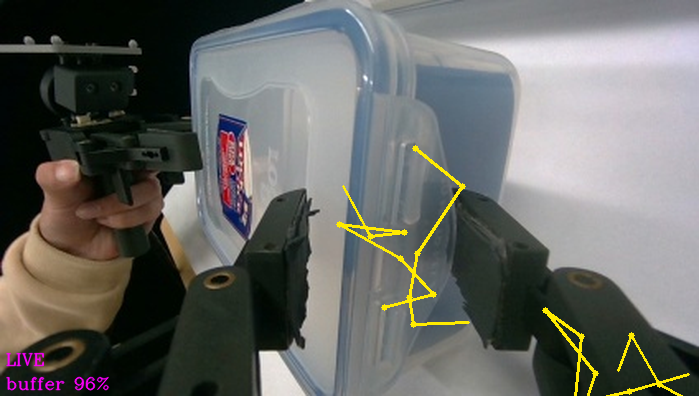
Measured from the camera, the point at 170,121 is 11.7 inches away.
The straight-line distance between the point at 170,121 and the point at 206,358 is 11.7 inches.
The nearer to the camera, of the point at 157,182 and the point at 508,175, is the point at 508,175.
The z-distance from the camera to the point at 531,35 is 8.0 inches.
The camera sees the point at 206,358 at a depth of 1.8 inches.
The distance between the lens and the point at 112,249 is 12.0 inches.
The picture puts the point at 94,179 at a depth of 10.0 inches.
